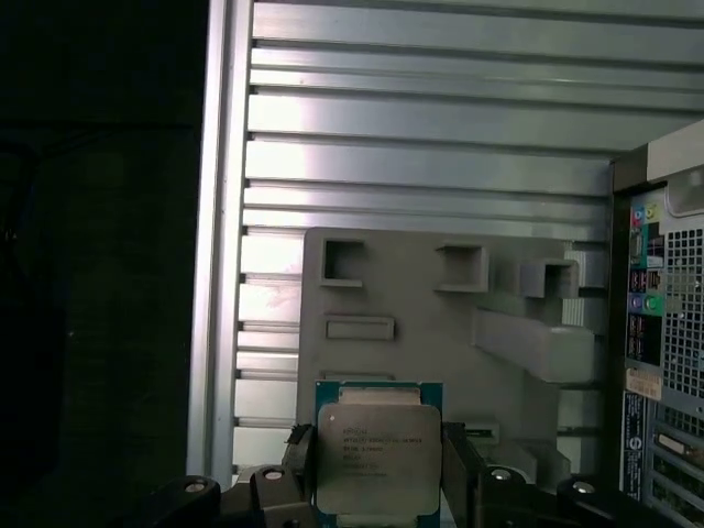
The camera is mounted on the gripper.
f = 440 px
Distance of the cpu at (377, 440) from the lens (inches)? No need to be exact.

approx. 6 inches

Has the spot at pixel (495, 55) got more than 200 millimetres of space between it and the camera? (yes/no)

yes

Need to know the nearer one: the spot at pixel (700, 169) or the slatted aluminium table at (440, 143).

the spot at pixel (700, 169)

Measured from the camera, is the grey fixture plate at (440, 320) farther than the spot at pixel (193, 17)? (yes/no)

no

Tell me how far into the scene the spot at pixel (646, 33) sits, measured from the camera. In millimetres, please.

approx. 372 millimetres

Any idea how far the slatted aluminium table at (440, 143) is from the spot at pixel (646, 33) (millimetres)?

approx. 203 millimetres

